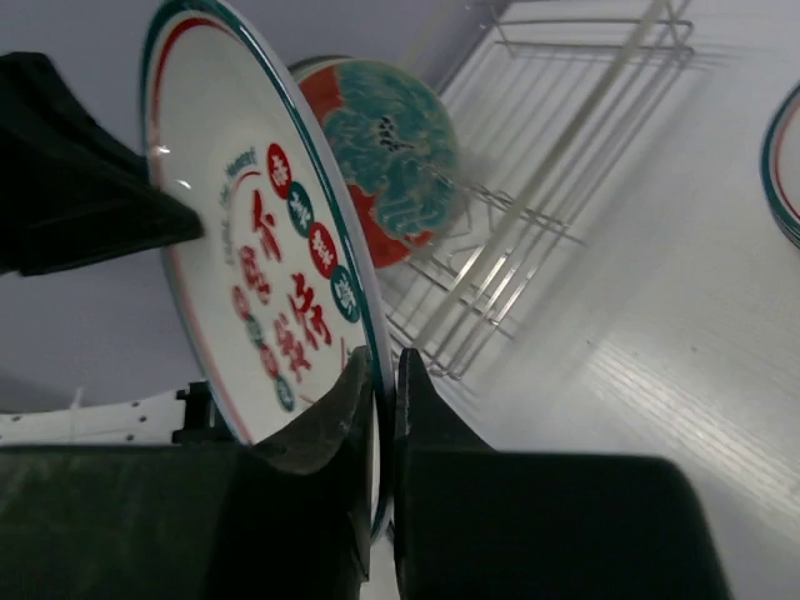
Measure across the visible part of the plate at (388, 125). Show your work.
Real span ≈ 19.5 cm
Opposite edges: (357, 60), (431, 238)
Span in the image = √((431 - 357)² + (238 - 60)²) = 193 px
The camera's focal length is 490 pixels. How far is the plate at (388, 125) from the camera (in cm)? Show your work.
Depth = focal length · real span / span in the image = 490 · 19.5 / 193 = 49.5 cm
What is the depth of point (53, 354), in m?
0.69
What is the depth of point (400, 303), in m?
0.56
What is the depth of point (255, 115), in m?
0.17
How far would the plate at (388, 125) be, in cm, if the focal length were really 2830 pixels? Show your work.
Depth = focal length · real span / span in the image = 2830 · 19.5 / 193 = 285.9 cm
